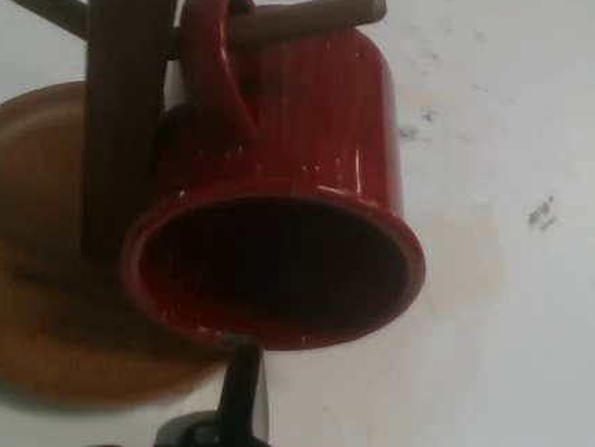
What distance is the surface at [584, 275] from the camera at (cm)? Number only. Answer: 41.4
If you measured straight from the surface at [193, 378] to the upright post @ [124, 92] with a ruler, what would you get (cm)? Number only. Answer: 12.9
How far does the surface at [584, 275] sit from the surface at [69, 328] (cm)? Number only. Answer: 24.8
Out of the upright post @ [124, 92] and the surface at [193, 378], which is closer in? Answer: upright post @ [124, 92]
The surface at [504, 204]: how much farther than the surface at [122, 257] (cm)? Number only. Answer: 15.3
